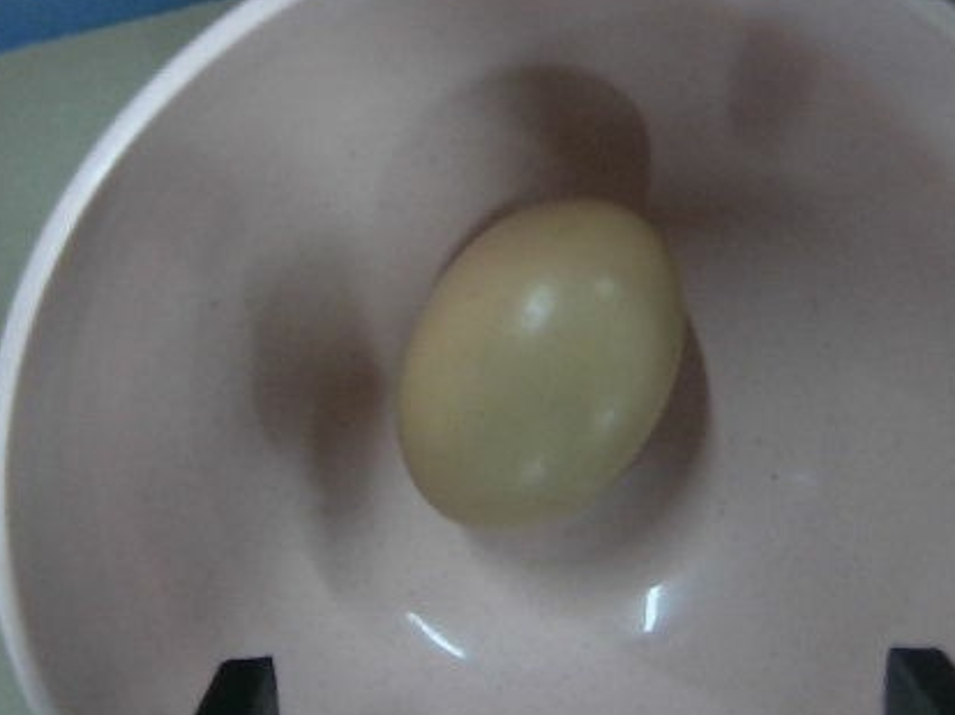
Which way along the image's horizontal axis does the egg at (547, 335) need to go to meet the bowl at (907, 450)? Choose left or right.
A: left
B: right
B
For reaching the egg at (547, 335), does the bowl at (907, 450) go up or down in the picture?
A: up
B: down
A
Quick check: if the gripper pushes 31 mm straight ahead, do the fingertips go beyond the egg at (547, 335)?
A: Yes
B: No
A
